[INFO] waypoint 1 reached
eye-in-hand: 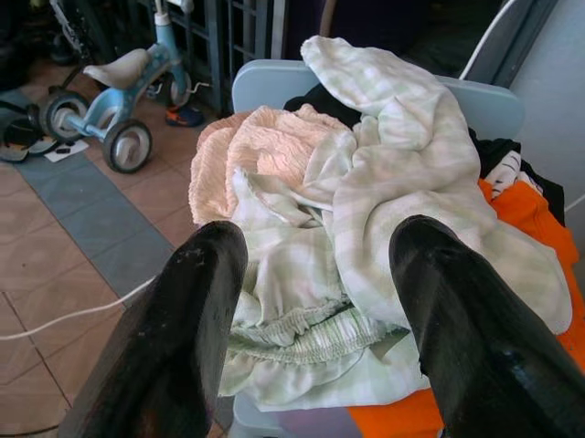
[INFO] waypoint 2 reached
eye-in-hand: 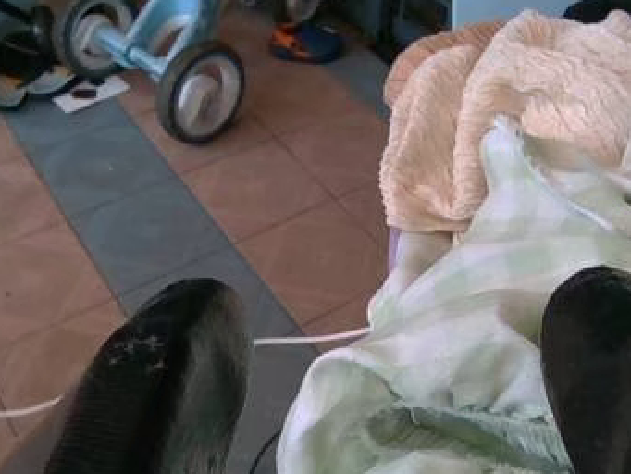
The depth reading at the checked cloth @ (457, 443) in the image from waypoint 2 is 211 millimetres.
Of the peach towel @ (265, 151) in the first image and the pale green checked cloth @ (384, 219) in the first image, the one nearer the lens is the pale green checked cloth.
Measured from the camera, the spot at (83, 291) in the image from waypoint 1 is 931 millimetres away.
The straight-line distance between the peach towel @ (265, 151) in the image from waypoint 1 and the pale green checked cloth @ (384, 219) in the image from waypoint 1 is 147 millimetres.
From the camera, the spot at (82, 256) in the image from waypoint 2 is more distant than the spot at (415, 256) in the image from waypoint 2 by 828 millimetres.
